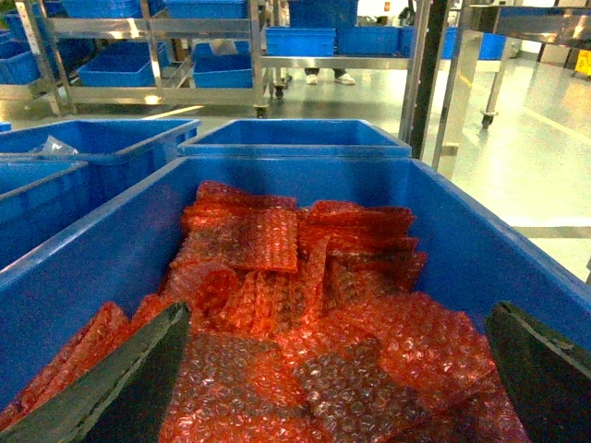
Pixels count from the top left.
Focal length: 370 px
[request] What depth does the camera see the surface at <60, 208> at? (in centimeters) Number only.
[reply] 46.6
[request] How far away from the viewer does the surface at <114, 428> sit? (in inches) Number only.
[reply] 2.6
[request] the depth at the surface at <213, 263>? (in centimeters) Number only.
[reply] 36.2
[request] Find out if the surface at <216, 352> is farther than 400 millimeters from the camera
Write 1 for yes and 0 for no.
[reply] 0
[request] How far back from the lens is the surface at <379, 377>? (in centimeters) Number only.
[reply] 24.2
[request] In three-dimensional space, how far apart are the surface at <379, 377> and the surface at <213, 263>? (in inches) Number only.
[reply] 7.6
